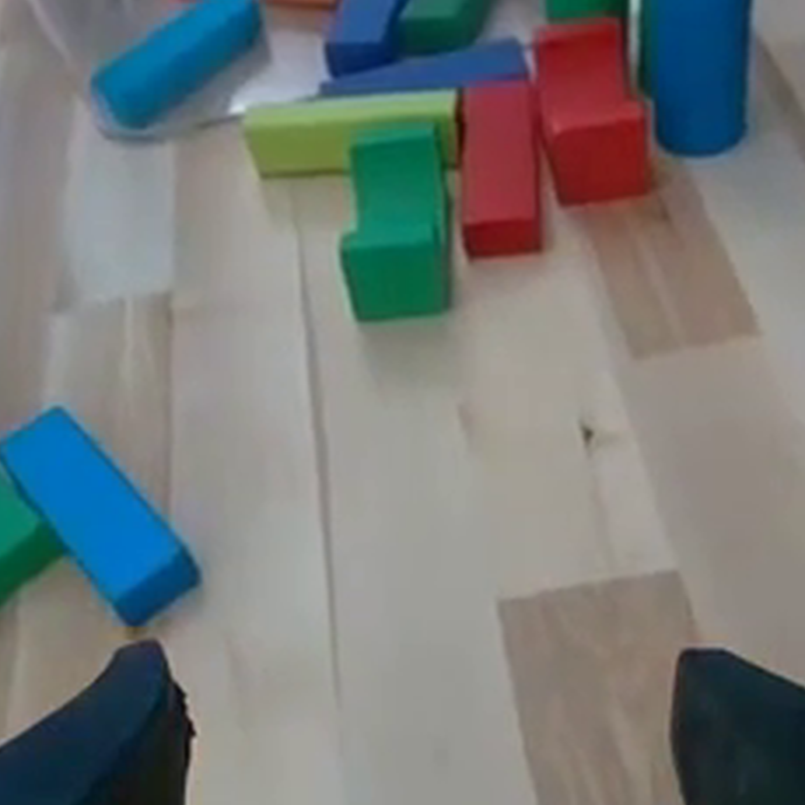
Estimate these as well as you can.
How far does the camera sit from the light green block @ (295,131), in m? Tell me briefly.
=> The light green block @ (295,131) lies at roughly 0.400 meters from the camera.
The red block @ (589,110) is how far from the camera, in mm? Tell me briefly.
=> The distance between the lens and the red block @ (589,110) is 361 millimeters.
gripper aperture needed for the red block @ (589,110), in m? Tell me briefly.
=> The red block @ (589,110) is roughly 0.031 meters across.
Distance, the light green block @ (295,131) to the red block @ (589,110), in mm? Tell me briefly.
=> The straight-line distance between the light green block @ (295,131) and the red block @ (589,110) is 103 millimeters.
